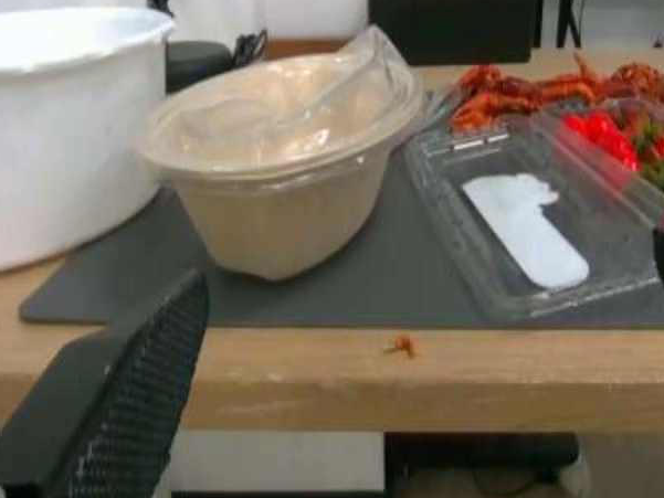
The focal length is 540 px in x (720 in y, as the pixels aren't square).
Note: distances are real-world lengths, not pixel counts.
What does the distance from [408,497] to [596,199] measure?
973 mm

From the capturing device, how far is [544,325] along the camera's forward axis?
252 millimetres

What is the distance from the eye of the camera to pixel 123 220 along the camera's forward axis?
0.360 metres

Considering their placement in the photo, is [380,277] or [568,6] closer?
[380,277]

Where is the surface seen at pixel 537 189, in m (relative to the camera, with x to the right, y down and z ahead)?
(0.138, -0.030, 0.357)

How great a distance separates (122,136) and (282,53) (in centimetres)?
49.5

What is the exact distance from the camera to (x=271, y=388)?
239 mm

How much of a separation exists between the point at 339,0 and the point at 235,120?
1.724ft

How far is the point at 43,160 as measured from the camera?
1.011 ft

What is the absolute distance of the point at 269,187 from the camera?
0.236 m

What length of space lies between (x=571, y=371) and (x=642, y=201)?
4.76 inches

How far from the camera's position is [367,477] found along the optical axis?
115.7 centimetres

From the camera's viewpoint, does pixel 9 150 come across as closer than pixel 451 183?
Yes

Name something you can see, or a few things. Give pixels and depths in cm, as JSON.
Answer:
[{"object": "container", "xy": [277, 170], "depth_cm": 23.5}]

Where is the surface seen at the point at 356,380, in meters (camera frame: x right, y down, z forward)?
(0.010, 0.042, 0.234)

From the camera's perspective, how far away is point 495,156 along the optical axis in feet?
1.339

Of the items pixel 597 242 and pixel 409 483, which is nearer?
pixel 597 242

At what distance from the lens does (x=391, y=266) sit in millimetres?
306
